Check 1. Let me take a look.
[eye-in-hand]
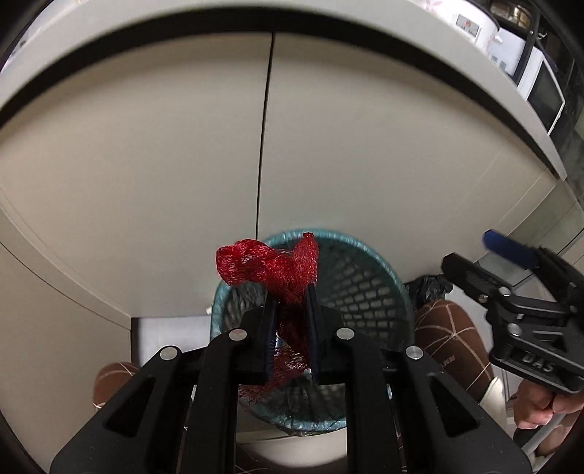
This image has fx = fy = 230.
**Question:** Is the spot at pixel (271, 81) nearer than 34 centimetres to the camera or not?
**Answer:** Yes

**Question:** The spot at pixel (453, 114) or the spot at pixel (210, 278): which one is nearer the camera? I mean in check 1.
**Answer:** The spot at pixel (453, 114)

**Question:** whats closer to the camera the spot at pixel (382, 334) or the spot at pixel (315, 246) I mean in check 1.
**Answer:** The spot at pixel (315, 246)

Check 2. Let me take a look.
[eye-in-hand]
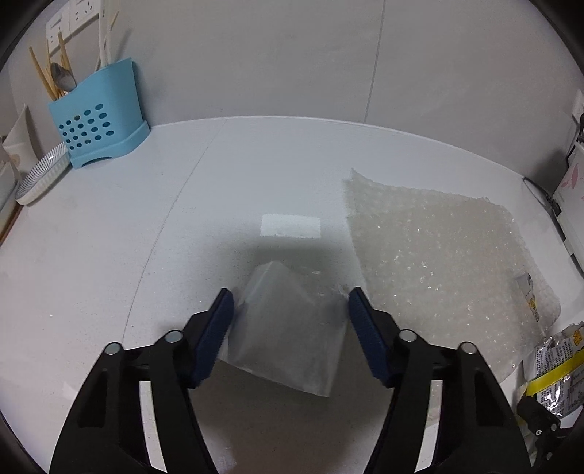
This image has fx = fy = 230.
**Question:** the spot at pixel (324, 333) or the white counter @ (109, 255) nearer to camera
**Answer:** The spot at pixel (324, 333)

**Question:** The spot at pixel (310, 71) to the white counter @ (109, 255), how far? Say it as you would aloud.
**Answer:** Twenty-nine centimetres

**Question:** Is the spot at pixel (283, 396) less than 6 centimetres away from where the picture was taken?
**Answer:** No

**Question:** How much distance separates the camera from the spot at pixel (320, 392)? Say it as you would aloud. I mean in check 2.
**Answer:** Nine centimetres

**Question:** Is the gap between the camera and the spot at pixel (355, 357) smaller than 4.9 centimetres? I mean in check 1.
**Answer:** No

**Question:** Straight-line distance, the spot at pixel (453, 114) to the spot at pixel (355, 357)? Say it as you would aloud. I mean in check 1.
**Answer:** Twenty-seven centimetres

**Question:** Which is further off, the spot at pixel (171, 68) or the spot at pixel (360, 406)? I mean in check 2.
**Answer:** The spot at pixel (171, 68)

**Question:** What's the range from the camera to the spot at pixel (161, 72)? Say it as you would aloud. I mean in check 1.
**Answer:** Eleven centimetres

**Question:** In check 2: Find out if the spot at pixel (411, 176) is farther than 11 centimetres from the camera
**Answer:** Yes

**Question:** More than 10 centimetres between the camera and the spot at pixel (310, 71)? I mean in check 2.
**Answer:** Yes

